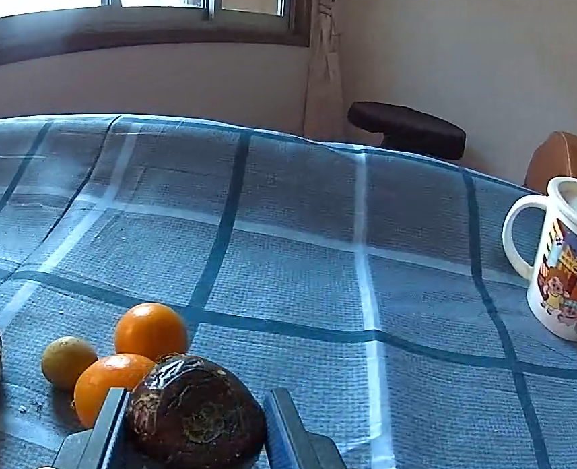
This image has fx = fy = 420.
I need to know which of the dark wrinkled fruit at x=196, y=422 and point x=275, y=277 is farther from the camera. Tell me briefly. Point x=275, y=277.
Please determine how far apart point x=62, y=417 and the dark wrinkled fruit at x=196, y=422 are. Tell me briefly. ~0.099 meters
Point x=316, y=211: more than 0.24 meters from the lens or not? yes
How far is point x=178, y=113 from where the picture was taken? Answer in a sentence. The depth is 1.611 meters.
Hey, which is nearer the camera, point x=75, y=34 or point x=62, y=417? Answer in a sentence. Point x=62, y=417 sits closer.
